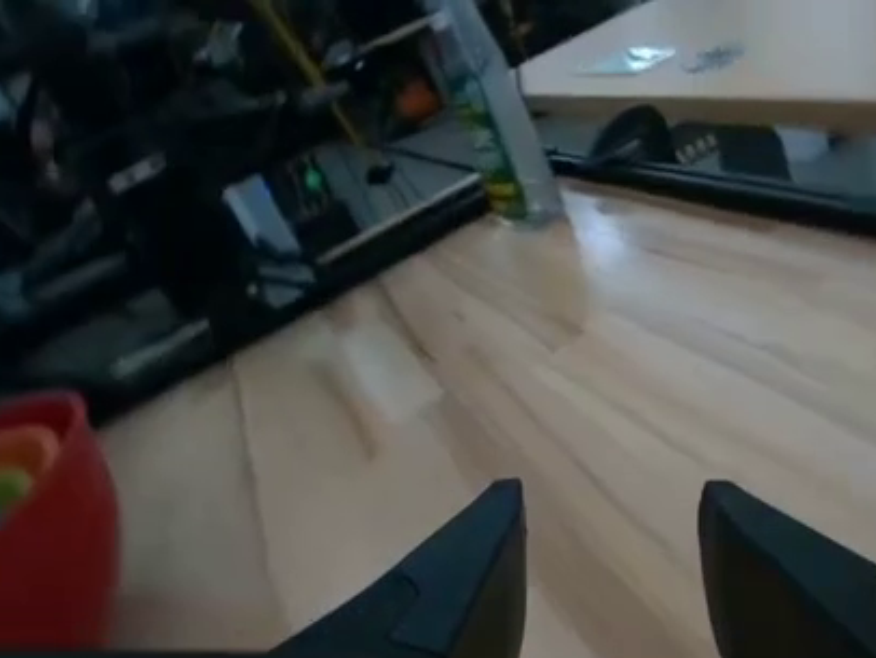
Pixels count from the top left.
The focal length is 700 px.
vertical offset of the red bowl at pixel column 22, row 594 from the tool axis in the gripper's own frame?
13.2 centimetres down
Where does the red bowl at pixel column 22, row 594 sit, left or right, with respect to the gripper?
left
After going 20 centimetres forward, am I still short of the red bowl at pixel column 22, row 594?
no
